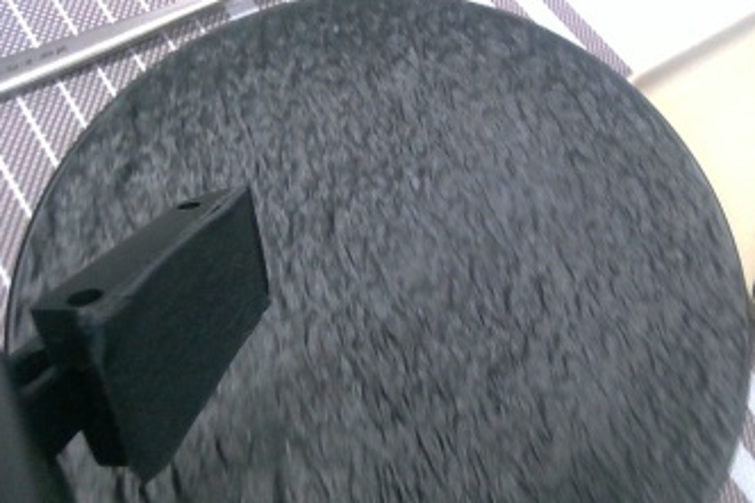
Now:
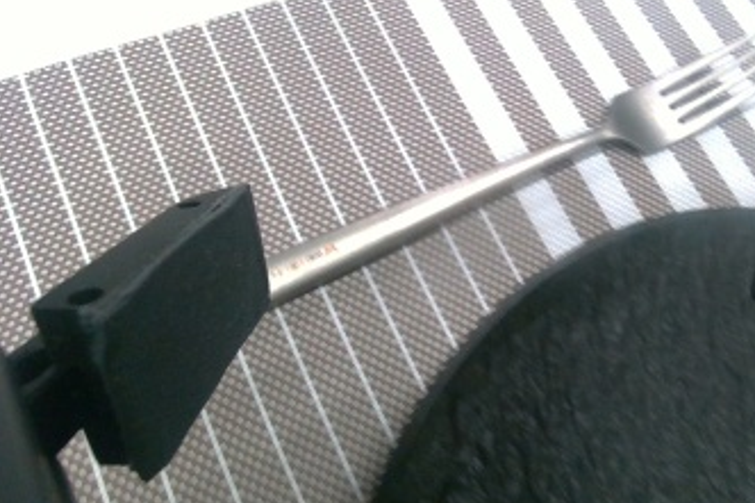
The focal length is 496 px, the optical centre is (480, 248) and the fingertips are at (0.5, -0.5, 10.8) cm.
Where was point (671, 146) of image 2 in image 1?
out of view
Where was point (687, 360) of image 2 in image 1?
[351, 100]
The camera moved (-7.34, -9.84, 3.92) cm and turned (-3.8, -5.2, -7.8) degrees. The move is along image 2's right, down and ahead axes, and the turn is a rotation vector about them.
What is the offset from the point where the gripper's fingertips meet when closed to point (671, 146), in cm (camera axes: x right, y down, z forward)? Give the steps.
Match in image 1: out of view, so can't triangulate
Depth by eye ≈ 16.3 cm
Right of the camera = (x - centre x) · depth / focal length = (671 - 480) · 16.3 / 496 = 6.3 cm
Down from the camera = (y - centre y) · depth / focal length = (146 - 248) · 16.3 / 496 = -3.4 cm
Offset = (right, down, depth) - fingertips = (6.3, -3.4, 16.3) - (0.5, -0.5, 10.8) = (5.8, -2.9, 5.5) cm
Would the fingertips close on that exact spot? no
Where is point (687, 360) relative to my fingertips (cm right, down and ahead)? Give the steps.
Match in image 1: (351, 100)
Lens distortion: small
Corrected for the turn = (351, 100) rotated by (3.8, 5.2, 7.8) degrees = (419, 53)
Parallax in y = 53 - 360 = -307 px
Pixels from centre = 53 - 248 = -195 px
Depth = (focal length · move down - pixels from centre · move ahead) / parallax = (496 · (-9.84) - (-195) · 3.92) / (-307) = (-4880.64 - (-764.4)) / (-307) = -4116.24 / (-307) = 13.4 cm
Right of the camera = (x - centre x) · depth / focal length = (687 - 480) · 13.4 / 496 = 5.6 cm
Down from the camera = (y - centre y) · depth / focal length = (360 - 248) · 13.4 / 496 = 3.0 cm
Offset = (right, down, depth) - fingertips = (5.6, 3.0, 13.4) - (0.5, -0.5, 10.8) = (5.1, 3.5, 2.6) cm
Would the fingertips close on that exact spot? no
